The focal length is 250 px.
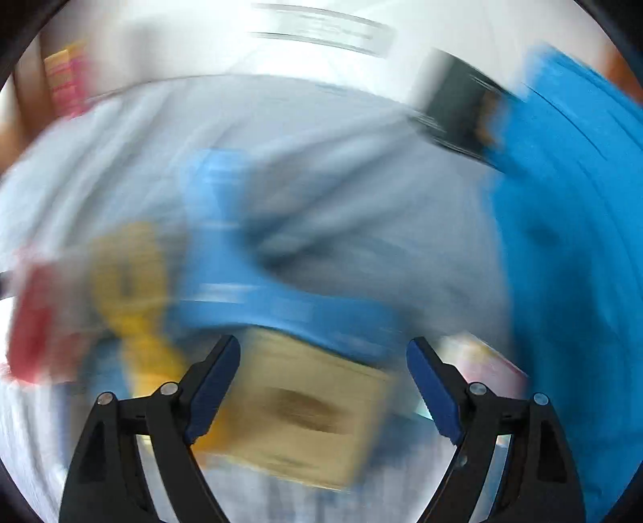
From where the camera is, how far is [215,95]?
0.318m

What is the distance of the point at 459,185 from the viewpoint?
0.333 meters

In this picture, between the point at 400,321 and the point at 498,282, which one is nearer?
the point at 400,321

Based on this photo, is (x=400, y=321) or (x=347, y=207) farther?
(x=347, y=207)

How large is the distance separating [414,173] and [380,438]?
31.9 centimetres

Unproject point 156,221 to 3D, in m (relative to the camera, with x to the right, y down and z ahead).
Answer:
(-0.158, -0.049, 0.195)

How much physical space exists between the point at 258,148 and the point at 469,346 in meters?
0.301

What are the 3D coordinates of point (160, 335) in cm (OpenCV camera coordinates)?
(-11.5, 4.5, 14.6)

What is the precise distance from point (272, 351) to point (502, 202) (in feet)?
1.149

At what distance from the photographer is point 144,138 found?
0.243 meters

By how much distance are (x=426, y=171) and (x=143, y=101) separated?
52.0 centimetres

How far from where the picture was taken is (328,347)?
0.560 feet

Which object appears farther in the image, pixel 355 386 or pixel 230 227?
pixel 230 227

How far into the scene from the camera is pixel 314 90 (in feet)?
1.253

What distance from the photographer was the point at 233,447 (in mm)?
122

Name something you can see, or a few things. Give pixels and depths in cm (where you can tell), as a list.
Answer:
- blue toy (257, 290): 17.3 cm
- tan box (305, 419)

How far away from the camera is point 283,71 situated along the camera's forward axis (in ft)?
1.341

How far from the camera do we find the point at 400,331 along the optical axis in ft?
0.661
